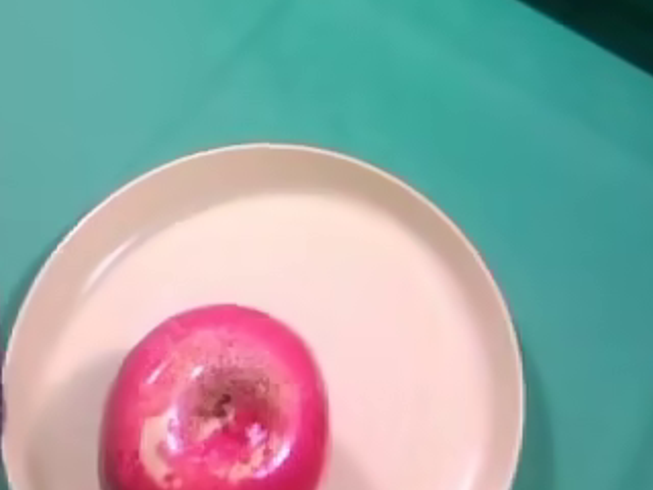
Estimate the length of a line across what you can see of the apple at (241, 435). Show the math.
True size ≈ 5.6 cm
Edges: (101, 435), (329, 435)
Size in the image = 329 - 101 = 228 px
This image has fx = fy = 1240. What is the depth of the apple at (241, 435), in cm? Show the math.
Depth = focal length * true size / size in the image = 1240 * 5.6 / 228 = 30.5 cm
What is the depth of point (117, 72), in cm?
41.5
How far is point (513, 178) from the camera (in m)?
0.406
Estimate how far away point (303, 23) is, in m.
0.431
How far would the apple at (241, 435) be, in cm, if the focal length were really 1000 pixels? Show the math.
Depth = focal length * true size / size in the image = 1000 * 5.6 / 228 = 24.6 cm
